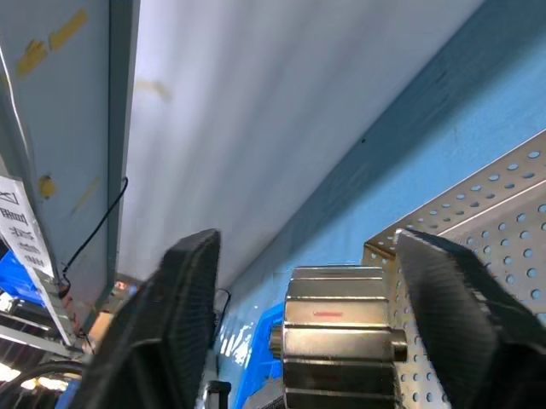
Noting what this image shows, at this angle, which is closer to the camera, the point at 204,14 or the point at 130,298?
the point at 130,298

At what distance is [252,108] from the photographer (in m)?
0.634

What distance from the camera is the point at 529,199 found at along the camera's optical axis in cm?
24.1

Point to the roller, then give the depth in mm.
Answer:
(337, 328), 89 mm

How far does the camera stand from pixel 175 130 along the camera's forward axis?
0.723 m

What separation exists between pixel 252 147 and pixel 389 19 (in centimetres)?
35.5

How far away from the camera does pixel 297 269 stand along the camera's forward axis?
0.112 metres

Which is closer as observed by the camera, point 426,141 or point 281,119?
point 426,141

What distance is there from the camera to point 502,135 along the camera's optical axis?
304 millimetres

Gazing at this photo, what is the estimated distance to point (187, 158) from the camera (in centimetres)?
78.6

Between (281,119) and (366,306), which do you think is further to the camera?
(281,119)

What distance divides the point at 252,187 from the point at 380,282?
0.729 meters

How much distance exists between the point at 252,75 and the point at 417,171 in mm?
323

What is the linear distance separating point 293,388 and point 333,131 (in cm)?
59.3

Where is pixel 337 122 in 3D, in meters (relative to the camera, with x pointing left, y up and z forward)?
(-0.126, 0.154, 0.619)

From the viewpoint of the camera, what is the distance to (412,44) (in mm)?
479

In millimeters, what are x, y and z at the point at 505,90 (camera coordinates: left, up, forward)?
(-228, 112, 322)

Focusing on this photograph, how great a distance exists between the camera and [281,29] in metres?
0.502
